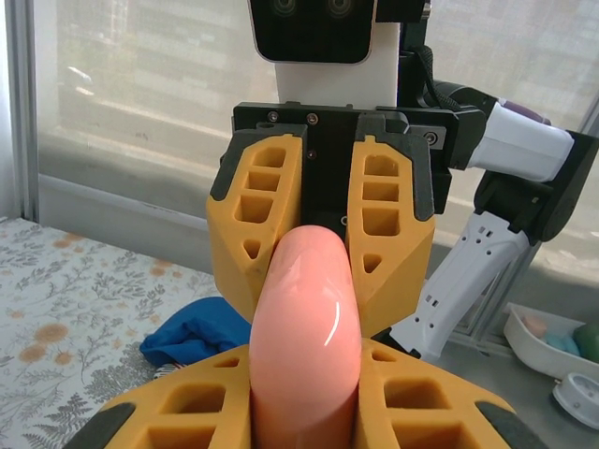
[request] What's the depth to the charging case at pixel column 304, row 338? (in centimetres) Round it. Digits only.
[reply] 6
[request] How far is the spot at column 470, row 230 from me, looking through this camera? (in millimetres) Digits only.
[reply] 450
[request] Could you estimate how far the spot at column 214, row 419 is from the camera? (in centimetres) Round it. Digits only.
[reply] 6
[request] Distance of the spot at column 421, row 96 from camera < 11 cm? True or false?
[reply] False
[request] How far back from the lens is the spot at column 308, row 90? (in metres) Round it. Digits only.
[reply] 0.15
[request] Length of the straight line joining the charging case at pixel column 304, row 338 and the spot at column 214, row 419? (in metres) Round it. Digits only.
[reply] 0.02
